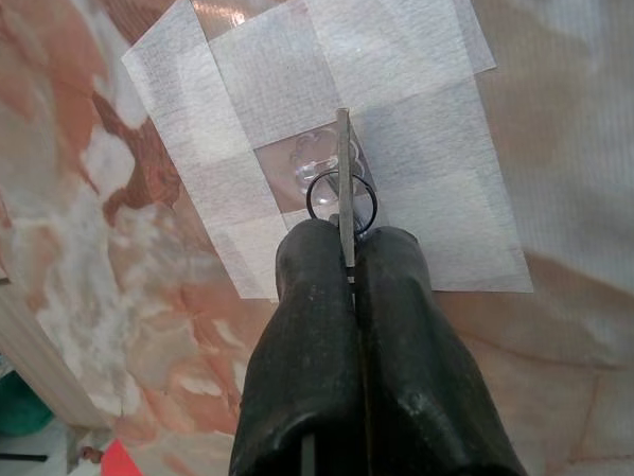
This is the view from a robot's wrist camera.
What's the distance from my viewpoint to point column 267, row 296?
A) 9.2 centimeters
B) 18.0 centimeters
B)
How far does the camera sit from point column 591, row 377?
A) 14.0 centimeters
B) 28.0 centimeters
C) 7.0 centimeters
A)
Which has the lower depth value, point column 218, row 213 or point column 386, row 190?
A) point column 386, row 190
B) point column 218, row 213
A)
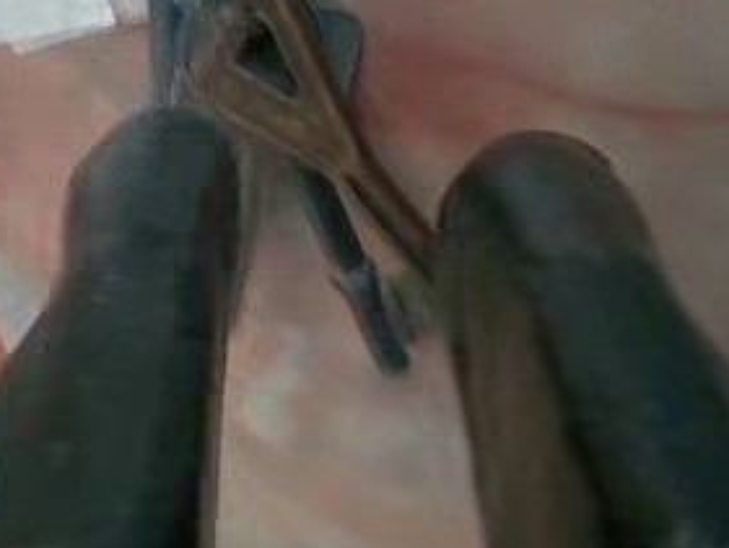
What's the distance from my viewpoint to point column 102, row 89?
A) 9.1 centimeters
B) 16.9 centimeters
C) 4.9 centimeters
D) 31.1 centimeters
B)
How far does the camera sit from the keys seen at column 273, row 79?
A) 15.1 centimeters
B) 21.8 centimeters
A)
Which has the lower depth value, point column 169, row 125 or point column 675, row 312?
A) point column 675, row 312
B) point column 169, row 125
A)
